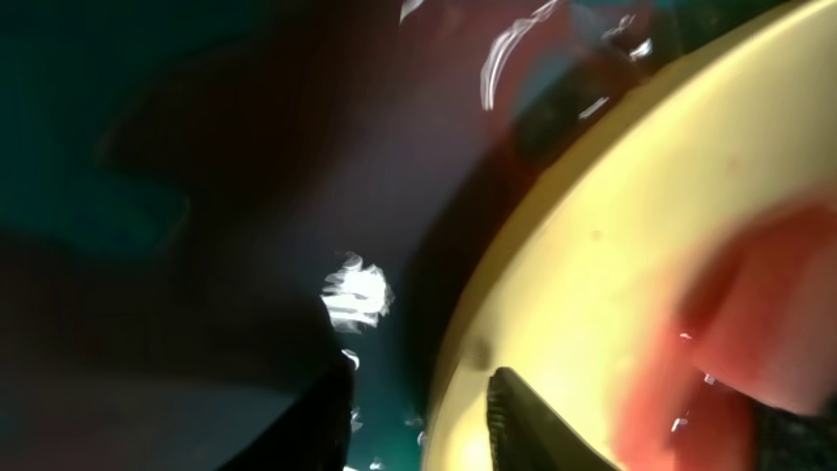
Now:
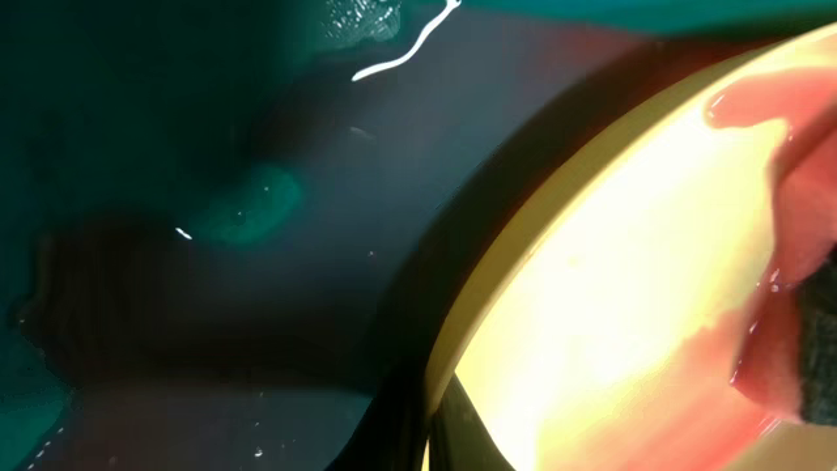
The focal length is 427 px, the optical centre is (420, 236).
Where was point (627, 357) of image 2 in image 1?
[611, 333]
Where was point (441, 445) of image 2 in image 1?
on the gripper
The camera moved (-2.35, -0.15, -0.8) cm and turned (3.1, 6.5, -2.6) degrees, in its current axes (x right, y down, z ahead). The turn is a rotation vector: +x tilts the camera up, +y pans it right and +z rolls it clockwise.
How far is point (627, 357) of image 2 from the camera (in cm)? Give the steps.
In image 1: (611, 333)
Lens distortion: small
With the camera's turn undone = (611, 333) rotated by (-3.1, -6.5, 2.6) degrees = (553, 360)
Parallax in x = 553 − 627 = -74 px
Pixels from centre = 553 − 420 = 133 px
Depth = (focal length × move right − pixels from centre × move ahead) ÷ parallax = (427 × (-2.35) − 133 × (-0.8)) ÷ (-74) = (-1003.45 − (-106.4)) ÷ (-74) = -897.05 ÷ (-74) = 12.1 cm
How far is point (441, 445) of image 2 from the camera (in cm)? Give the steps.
In image 1: it moves with the camera, so can't triangulate
Depth ≈ 6.3 cm
